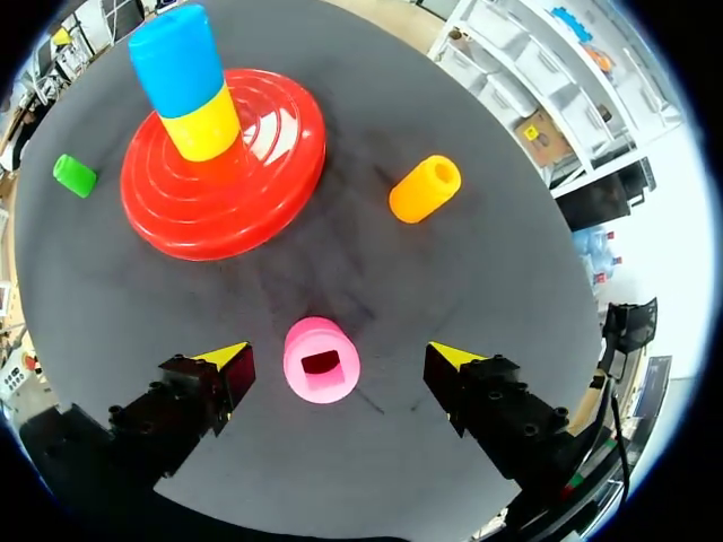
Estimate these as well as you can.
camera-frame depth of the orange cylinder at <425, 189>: 5.1 inches
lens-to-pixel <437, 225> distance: 6.9 inches
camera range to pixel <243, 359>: 3.6 inches
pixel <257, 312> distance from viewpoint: 5.7 inches
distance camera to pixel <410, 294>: 6.5 inches
